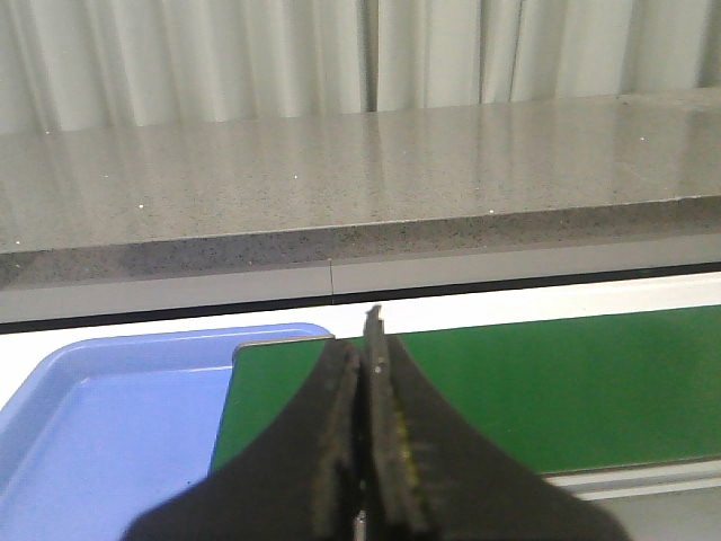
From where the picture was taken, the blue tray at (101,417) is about 46.2 centimetres away.
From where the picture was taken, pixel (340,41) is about 108.0 centimetres away.
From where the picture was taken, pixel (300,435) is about 7.9 centimetres away.
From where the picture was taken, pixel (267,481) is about 6.8 centimetres away.
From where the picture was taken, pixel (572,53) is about 113.6 centimetres away.
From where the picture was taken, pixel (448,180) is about 69.9 centimetres away.
